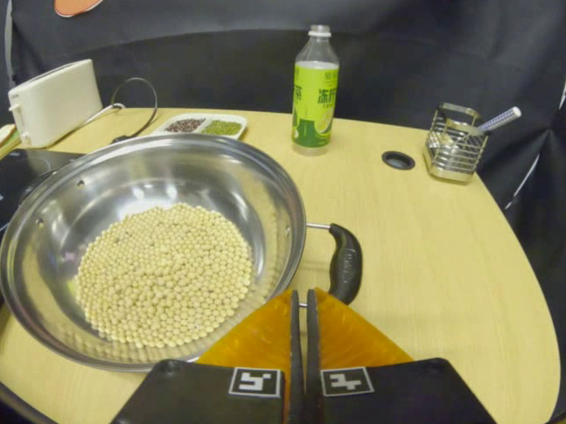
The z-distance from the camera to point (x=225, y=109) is 26.1 in.
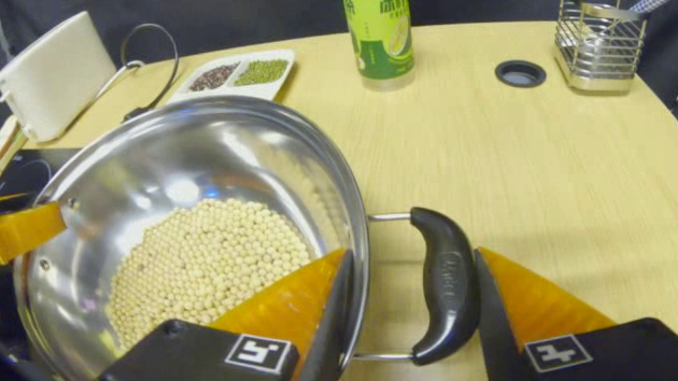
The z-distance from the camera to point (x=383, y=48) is 11.6 in.
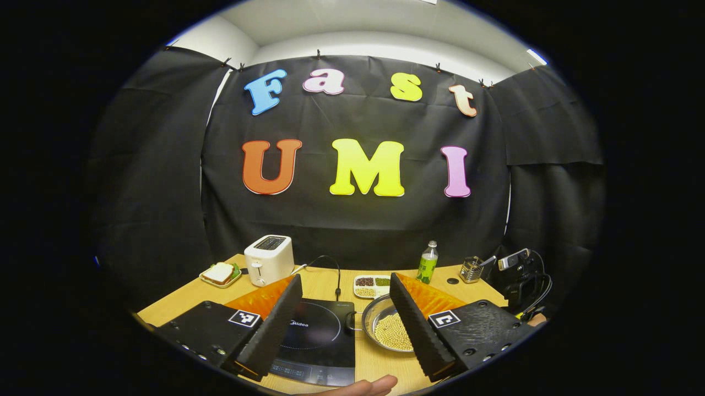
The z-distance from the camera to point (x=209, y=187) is 28.1 in.
